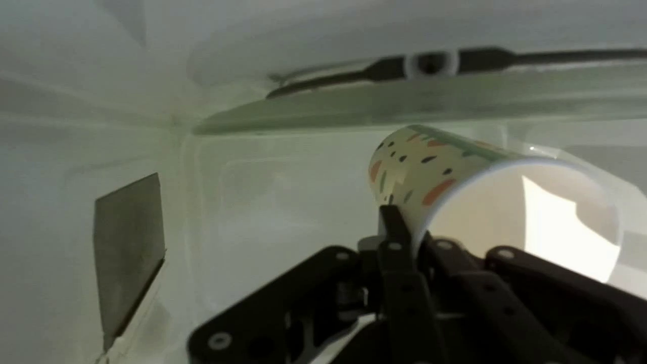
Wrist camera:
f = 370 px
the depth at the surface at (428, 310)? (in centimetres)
8.6 centimetres
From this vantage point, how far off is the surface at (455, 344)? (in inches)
3.3 inches
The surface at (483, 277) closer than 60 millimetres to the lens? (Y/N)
N
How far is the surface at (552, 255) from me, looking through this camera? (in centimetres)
18.2 centimetres
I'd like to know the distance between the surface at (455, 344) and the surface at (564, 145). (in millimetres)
267 millimetres
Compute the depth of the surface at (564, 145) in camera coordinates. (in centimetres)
28.9 centimetres
